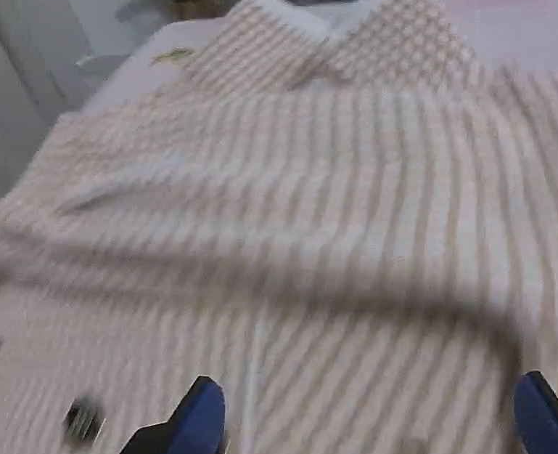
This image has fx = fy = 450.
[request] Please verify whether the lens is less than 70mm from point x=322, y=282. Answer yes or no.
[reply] No
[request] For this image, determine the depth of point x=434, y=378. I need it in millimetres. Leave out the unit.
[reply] 140
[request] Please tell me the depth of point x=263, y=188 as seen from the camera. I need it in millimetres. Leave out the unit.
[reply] 213
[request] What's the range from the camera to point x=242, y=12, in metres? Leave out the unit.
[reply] 0.35
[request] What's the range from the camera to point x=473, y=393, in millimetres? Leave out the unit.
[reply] 132
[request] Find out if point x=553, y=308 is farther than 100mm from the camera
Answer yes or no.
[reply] Yes
